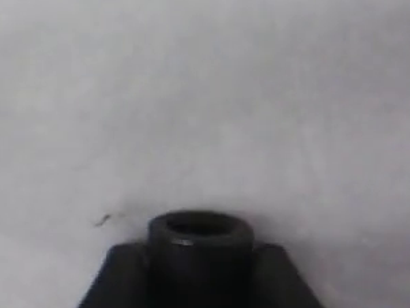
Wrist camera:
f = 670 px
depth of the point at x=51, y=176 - 5.0 in
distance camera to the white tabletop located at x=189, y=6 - 4.7 in
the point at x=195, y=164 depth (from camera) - 4.9 in
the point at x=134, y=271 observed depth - 4.1 in
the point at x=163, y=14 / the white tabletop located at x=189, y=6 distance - 0.2 in
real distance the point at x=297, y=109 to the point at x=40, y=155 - 1.9 in
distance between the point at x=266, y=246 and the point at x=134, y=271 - 1.0 in
